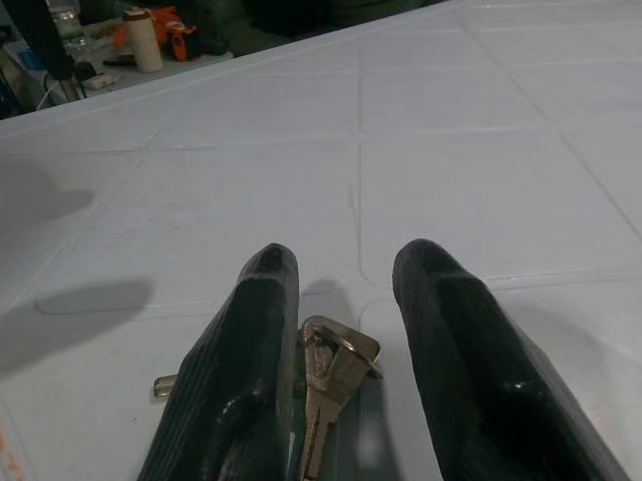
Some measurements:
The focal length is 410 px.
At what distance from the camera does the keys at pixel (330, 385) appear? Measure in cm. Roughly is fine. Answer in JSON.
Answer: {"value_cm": 11}
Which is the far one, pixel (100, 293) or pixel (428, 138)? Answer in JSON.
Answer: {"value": "pixel (428, 138)"}
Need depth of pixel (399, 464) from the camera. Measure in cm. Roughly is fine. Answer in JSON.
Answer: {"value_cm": 9}
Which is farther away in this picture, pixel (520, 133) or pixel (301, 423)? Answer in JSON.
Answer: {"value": "pixel (520, 133)"}
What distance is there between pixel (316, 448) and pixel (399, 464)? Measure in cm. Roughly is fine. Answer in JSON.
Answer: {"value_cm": 2}
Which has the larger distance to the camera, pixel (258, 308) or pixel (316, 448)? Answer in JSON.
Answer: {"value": "pixel (316, 448)"}
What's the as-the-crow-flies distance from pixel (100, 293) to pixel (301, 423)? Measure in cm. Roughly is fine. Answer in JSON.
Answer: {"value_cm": 8}
